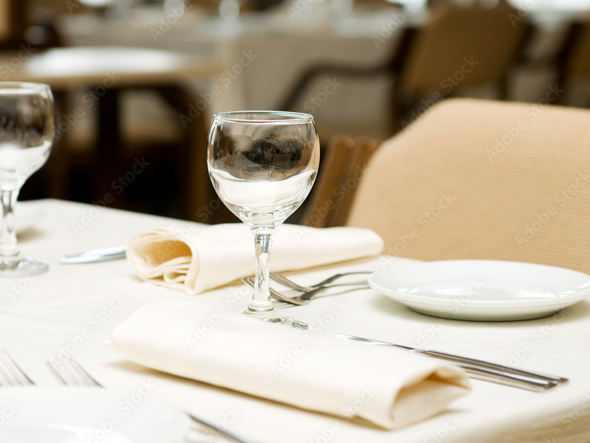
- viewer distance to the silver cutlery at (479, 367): 0.852 metres.
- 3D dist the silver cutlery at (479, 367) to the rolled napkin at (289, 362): 0.136 metres.
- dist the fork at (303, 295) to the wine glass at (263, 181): 0.157 metres.
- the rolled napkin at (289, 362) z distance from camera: 0.806 metres.
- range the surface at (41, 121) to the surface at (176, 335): 0.377 metres.
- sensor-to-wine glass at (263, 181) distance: 0.931 metres.
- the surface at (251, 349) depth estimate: 0.825 metres.
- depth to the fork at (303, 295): 1.055 metres.
